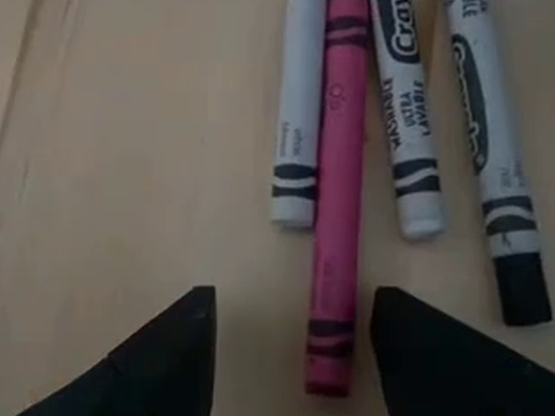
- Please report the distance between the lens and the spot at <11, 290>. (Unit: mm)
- It's roughly 117 millimeters from the lens.
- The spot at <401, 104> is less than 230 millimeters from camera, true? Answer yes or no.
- yes
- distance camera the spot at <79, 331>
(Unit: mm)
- The spot at <79, 331> sits about 114 millimeters away.
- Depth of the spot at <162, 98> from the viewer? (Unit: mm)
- Depth: 123 millimeters.
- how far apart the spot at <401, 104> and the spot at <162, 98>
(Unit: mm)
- Looks like 50 millimeters.
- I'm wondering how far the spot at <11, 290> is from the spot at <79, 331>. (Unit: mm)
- I get 18 millimeters.
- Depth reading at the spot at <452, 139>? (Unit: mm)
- The camera is 116 millimeters from the spot at <452, 139>.
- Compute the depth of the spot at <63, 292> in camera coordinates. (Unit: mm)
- Looks like 116 millimeters.
